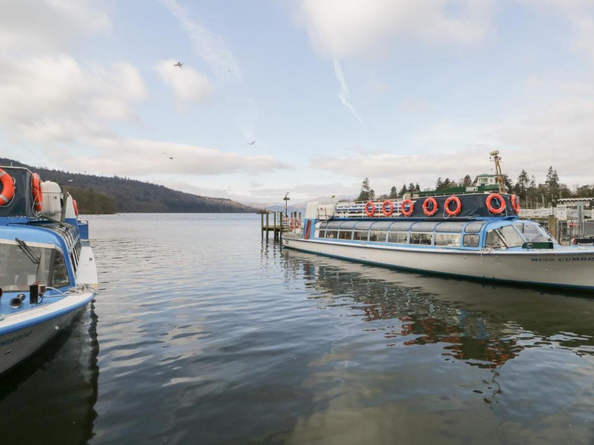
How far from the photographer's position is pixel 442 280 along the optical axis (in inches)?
771

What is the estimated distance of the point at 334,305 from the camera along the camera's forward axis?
48.5 ft

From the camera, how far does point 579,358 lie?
8.85m

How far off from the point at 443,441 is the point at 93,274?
10.2 metres

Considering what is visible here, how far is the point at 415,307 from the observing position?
14.2m

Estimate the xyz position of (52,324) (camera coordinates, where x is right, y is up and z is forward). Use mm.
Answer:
(-5428, -2282, 8039)

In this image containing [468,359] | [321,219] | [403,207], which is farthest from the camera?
[321,219]

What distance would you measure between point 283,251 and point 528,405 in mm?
31336

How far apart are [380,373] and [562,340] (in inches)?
248

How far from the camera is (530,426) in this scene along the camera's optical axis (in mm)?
6019

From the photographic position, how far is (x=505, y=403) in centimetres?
679

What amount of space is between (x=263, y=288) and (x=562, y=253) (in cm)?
1426

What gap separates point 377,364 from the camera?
28.4ft

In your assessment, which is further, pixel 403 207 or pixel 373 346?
pixel 403 207

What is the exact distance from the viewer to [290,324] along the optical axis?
39.9 ft

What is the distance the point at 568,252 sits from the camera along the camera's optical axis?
1546cm

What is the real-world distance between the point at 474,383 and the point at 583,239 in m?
15.4

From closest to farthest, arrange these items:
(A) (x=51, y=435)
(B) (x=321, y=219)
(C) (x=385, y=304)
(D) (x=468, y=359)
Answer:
(A) (x=51, y=435) → (D) (x=468, y=359) → (C) (x=385, y=304) → (B) (x=321, y=219)

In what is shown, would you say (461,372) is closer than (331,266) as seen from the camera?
Yes

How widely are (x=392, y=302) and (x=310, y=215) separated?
63.8ft

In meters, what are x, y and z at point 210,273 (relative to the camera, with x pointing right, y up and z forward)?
(-5.62, -3.34, 23.27)

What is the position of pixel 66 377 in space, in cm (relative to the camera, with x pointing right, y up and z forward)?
(-513, -346, 807)

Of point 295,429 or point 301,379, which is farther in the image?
point 301,379
